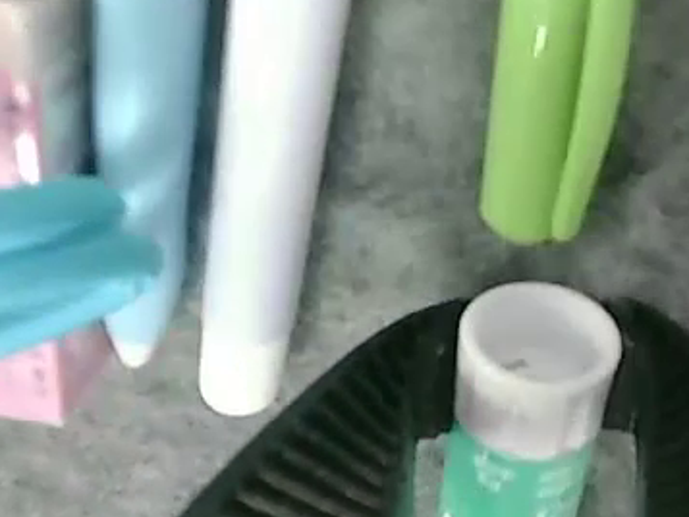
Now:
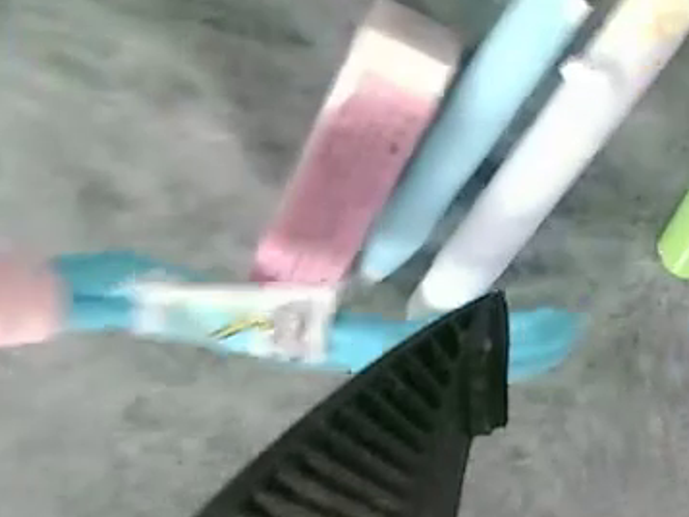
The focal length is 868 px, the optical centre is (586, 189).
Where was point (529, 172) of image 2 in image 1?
[244, 143]
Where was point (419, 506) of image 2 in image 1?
on the gripper
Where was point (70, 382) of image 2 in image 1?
out of view
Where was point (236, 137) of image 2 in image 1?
out of view
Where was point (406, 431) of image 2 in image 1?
on the gripper
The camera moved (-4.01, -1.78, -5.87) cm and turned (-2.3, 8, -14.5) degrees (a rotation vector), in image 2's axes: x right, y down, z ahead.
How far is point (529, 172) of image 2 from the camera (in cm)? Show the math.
Same point in image 1: (244, 143)
Lens distortion: small
Corrected for the turn = (244, 143) rotated by (2.3, -8, 14.5) degrees = (123, -2)
Disparity in x = 123 - 529 = -406 px
Pixels from centre = 123 - 586 = -463 px
Depth = (focal length * move right - pixels from centre * move ahead) / disparity = (868 * (-4.01) - (-463) * (-5.87)) / (-406) = (-3480.68 - 2717.81) / (-406) = -6198.49 / (-406) = 15.3 cm
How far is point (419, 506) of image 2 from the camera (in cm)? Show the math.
Same point in image 1: it moves with the camera, so can't triangulate
Estimated depth: about 9.1 cm
